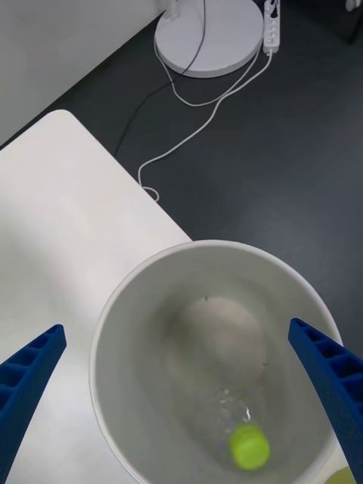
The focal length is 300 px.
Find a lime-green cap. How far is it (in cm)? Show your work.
Location: (247, 446)
Edge pixels: (232, 453), (266, 440)
Size in the image = √((266 - 232)² + (453 - 440)²) = 36 px
Actual size ≈ 3.0 cm
Distance from the camera = focal length · actual size / size in the image = 300 · 3.0 / 36 = 25.0 cm
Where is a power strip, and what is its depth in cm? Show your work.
Location: (271, 32)
Edge pixels: (264, 26), (279, 26)
Size in the image = 279 - 264 = 15 px
Actual size ≈ 7.6 cm
Distance from the camera = focal length · actual size / size in the image = 300 · 7.6 / 15 = 152.0 cm
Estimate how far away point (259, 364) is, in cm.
43.9
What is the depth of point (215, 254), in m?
0.29
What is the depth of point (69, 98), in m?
1.60
